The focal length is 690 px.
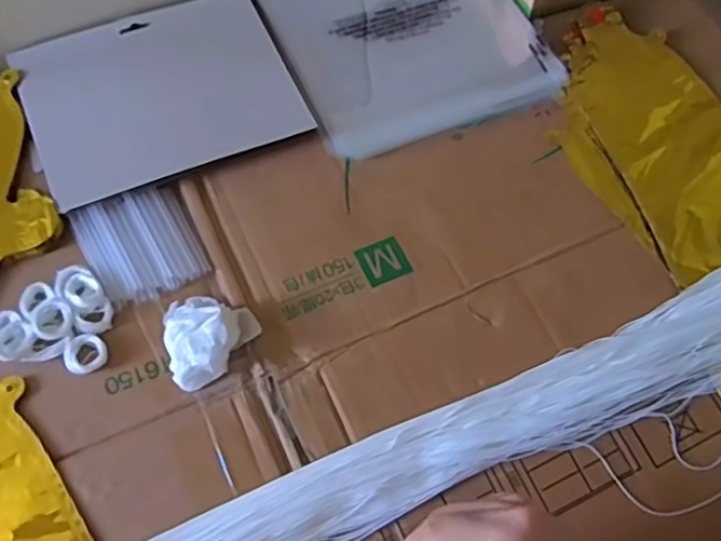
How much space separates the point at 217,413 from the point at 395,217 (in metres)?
0.192

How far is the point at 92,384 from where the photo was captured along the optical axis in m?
0.466

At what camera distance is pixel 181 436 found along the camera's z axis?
45.1 cm

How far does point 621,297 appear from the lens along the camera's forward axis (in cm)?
48.8

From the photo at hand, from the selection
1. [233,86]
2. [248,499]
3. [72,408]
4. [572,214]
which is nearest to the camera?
[248,499]

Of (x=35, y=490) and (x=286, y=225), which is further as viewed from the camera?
(x=286, y=225)

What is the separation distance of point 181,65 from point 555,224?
0.327 metres

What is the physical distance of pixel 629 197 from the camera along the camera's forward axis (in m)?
0.531

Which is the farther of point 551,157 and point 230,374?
point 551,157

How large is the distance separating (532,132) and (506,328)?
0.181m

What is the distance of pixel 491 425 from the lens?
0.433 meters

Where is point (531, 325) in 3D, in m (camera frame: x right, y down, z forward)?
(0.124, 0.040, 0.483)

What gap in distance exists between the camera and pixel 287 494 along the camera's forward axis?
0.409 metres

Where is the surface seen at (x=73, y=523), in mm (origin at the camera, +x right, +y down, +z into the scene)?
(-168, 151, 425)

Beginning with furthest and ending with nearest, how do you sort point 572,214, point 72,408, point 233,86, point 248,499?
1. point 233,86
2. point 572,214
3. point 72,408
4. point 248,499

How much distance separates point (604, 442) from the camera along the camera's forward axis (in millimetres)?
445

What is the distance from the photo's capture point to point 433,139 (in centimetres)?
55.8

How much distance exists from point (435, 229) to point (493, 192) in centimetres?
5.9

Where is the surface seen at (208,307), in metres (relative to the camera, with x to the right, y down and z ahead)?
(-0.099, 0.025, 0.474)

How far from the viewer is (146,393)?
46.5 cm

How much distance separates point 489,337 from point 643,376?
0.357 feet

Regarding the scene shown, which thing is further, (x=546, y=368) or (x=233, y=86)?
(x=233, y=86)

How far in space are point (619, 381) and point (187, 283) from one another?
1.006 ft
